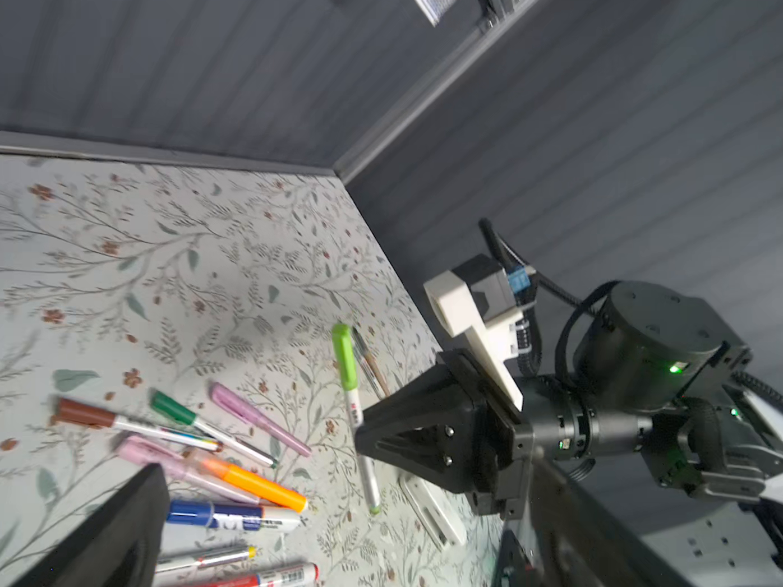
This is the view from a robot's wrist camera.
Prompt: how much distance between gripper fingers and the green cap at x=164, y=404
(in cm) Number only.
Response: 30.6

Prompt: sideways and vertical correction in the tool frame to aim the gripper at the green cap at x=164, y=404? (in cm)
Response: 16.2 left / 17.1 down

